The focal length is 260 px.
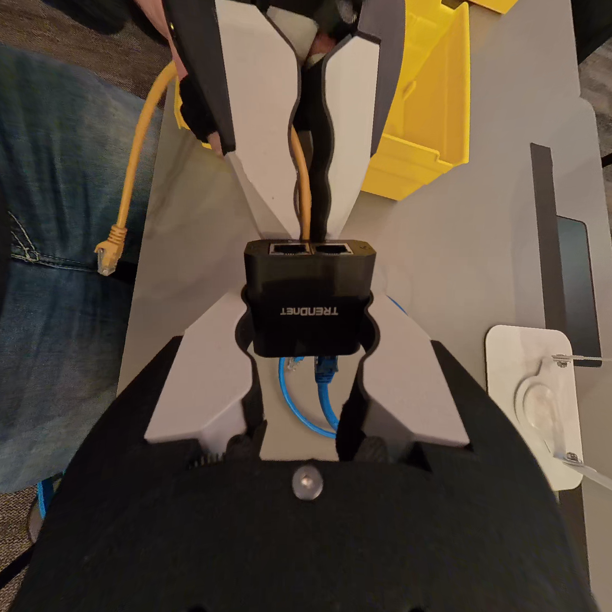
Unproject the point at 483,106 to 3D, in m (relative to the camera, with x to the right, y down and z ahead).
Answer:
(0.305, -0.343, 0.440)

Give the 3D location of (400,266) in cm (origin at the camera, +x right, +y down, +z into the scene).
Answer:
(13.0, -5.4, 35.2)

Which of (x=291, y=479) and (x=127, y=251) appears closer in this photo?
(x=291, y=479)

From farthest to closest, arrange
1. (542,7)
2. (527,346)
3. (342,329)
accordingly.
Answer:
1. (542,7)
2. (527,346)
3. (342,329)

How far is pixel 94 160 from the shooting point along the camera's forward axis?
28.6 centimetres

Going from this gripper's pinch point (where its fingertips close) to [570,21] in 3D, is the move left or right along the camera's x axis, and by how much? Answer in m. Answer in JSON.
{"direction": "right", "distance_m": 0.567}

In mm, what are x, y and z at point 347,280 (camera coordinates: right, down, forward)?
(17, -10, 104)

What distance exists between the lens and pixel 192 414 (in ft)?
0.216

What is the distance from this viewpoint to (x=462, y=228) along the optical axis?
38.9 centimetres

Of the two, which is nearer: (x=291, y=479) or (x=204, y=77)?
(x=291, y=479)

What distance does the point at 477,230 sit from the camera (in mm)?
397

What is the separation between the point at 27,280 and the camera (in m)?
0.253

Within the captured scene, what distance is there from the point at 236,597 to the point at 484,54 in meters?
0.733

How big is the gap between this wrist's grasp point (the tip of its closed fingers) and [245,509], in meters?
0.119

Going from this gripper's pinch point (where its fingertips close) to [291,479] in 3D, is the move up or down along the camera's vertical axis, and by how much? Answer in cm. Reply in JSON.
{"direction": "down", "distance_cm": 4.9}

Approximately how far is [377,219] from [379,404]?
32.8 cm

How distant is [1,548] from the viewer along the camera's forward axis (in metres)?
0.705

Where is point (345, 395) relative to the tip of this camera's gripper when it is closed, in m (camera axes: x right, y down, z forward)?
(0.046, 0.121, 0.155)

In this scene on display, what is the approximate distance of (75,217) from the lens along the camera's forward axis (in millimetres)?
285

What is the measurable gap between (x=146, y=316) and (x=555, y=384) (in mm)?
560

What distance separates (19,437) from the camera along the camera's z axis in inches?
10.00

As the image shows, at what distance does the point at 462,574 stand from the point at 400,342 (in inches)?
2.30

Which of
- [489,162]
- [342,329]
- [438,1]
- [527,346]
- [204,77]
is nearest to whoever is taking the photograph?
[204,77]

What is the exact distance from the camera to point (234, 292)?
117 mm

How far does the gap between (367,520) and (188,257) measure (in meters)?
0.291

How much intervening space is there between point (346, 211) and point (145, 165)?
1.017 feet
